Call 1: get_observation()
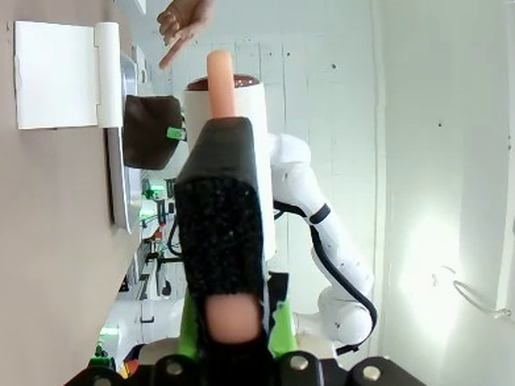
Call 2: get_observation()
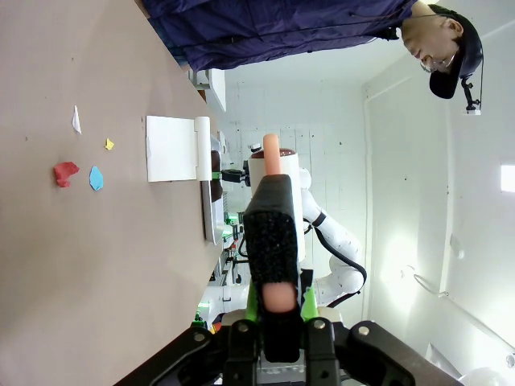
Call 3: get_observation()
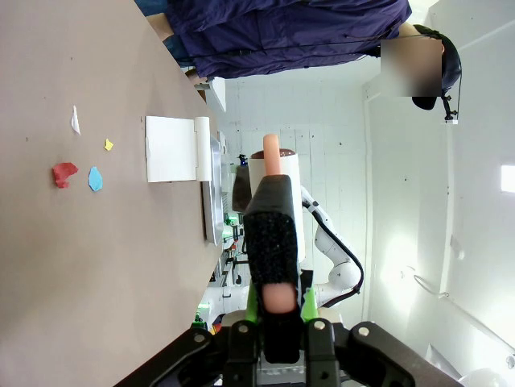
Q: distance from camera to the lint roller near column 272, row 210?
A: 89 millimeters
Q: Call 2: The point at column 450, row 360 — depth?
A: 1945 millimeters
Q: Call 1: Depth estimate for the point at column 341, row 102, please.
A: 4243 millimeters
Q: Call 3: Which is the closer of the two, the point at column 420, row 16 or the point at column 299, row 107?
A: the point at column 420, row 16
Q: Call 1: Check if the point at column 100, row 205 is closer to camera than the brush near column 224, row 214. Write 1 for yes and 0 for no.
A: 0
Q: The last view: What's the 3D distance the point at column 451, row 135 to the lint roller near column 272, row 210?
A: 2722 millimeters
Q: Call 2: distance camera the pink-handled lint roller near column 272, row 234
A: 89 millimeters
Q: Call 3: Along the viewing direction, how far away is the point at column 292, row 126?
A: 4165 millimeters
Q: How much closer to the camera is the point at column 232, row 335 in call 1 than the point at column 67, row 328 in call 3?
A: 95 millimeters
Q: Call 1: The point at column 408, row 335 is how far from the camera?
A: 3774 millimeters
